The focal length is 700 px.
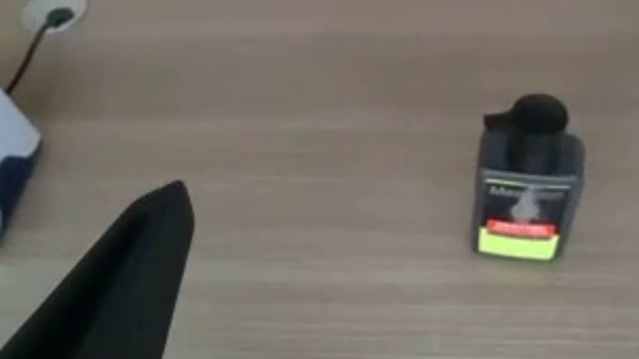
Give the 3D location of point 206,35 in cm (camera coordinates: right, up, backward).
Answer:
(-9.6, 12.6, -64.2)

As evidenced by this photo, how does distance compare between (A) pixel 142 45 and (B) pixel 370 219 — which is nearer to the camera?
(B) pixel 370 219

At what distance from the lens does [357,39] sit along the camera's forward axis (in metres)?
0.615

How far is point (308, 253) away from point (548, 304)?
16.9 cm

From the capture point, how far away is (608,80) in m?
0.551

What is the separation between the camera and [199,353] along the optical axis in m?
0.460

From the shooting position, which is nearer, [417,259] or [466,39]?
[417,259]

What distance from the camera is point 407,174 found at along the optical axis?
20.59 inches

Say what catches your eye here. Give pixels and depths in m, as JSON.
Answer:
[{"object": "small black container", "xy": [528, 184], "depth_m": 0.388}]

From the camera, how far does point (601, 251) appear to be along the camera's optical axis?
46.0cm

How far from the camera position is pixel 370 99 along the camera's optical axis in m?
0.573

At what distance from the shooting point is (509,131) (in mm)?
374

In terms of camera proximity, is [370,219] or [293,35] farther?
[293,35]

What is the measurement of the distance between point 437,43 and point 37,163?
0.338 meters

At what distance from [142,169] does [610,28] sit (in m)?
0.405

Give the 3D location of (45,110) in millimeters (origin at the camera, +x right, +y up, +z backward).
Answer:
(-223, 56, -614)

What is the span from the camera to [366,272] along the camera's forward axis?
1.568 feet

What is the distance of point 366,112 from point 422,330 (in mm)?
196
